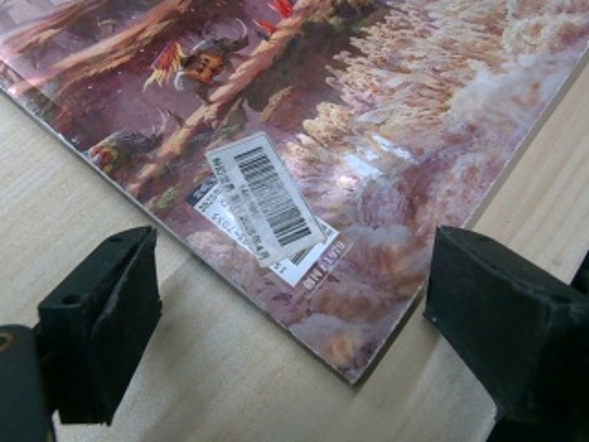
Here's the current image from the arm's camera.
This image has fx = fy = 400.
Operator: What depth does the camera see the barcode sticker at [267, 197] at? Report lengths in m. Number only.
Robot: 0.115
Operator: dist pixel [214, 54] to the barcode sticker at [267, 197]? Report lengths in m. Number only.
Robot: 0.059
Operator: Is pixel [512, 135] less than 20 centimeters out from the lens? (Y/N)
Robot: Y
